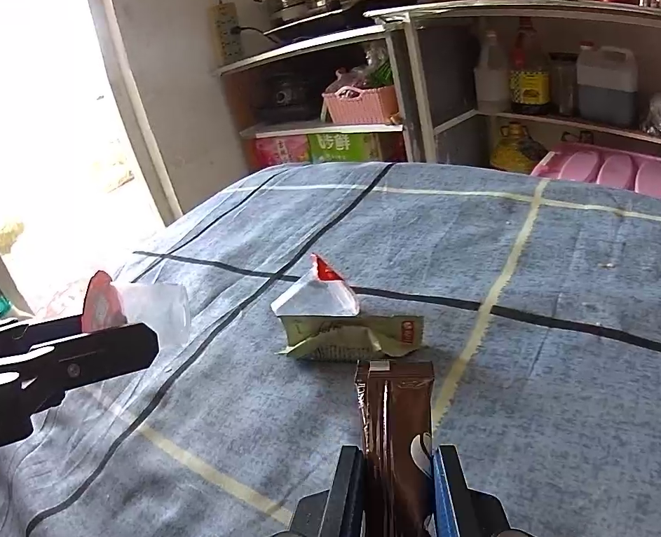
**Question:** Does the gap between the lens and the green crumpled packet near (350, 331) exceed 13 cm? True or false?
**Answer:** True.

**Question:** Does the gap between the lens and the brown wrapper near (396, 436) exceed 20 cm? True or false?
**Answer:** False.

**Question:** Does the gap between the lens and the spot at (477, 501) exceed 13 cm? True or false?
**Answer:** False.

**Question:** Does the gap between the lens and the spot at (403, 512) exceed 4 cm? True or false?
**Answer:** True.

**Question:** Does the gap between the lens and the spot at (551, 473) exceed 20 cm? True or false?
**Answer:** False.

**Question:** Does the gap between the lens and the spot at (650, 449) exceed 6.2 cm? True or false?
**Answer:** True.

